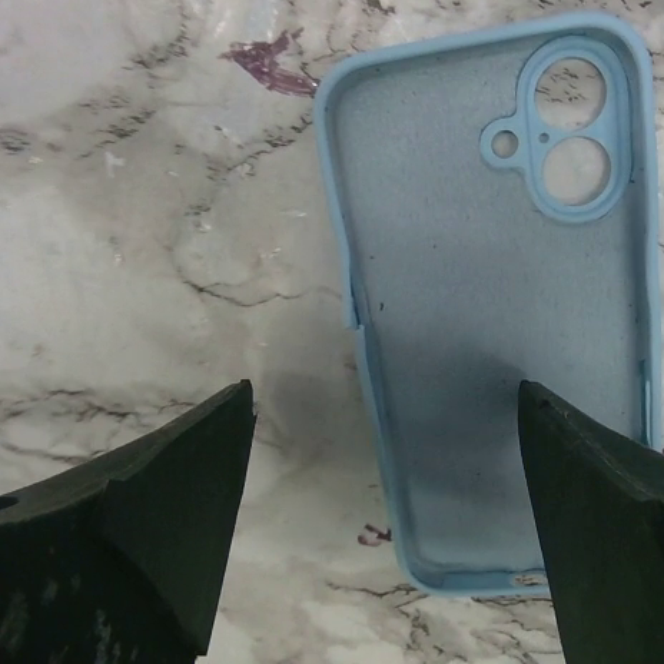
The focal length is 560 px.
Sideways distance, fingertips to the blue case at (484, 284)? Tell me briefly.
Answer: 27mm right, approximately.
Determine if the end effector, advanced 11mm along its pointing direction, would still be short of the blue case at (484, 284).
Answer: Yes.
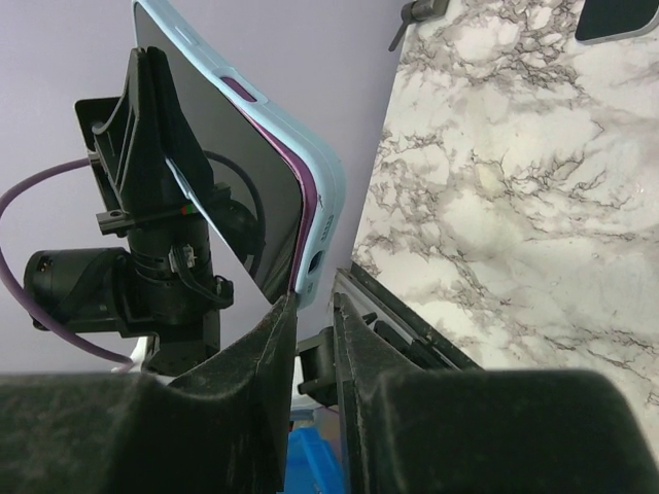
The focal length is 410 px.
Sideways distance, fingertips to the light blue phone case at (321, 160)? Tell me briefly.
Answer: 3mm right, approximately.
